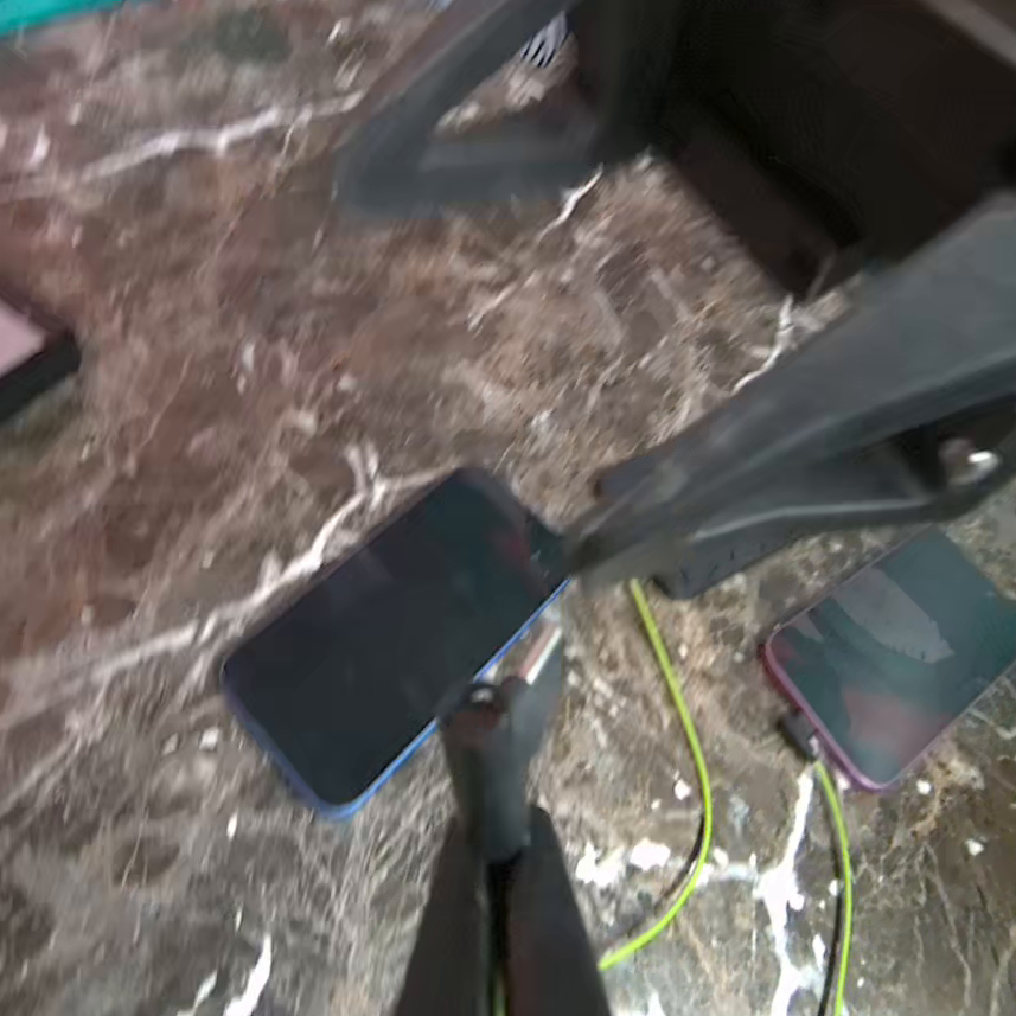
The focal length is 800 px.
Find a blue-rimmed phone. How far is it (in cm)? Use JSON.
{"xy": [395, 630], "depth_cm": 32.3}
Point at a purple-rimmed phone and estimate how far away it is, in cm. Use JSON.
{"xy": [896, 655], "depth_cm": 37.4}
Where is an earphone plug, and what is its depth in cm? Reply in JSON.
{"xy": [508, 720], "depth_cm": 7.8}
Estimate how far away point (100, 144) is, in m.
0.463
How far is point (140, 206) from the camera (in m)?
0.438
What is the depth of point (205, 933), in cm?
24.8
